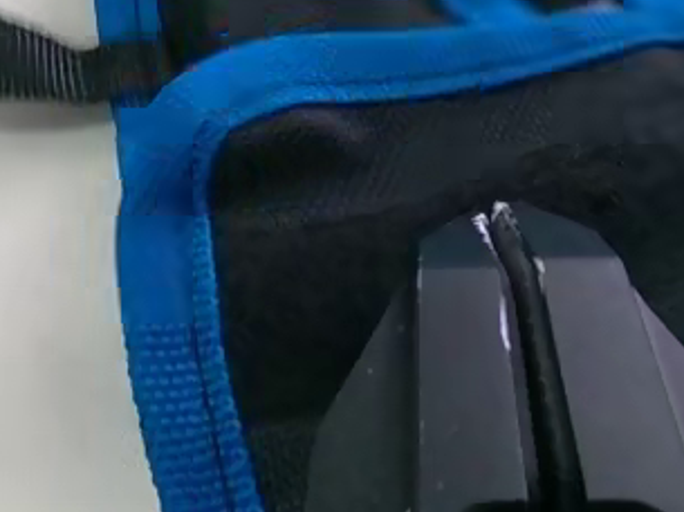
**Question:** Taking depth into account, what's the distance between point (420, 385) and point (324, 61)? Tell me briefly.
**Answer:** About 6.3 cm apart.

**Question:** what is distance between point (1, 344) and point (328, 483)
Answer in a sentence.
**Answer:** The distance is about 6.6 cm.

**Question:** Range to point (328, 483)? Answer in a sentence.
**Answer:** The depth is 6.4 cm.

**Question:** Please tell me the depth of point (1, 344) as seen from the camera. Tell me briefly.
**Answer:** Depth: 11.5 cm.

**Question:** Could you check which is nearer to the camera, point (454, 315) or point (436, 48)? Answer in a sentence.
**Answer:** Pretty sure it's point (454, 315).

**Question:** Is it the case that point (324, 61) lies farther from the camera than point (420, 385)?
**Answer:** yes

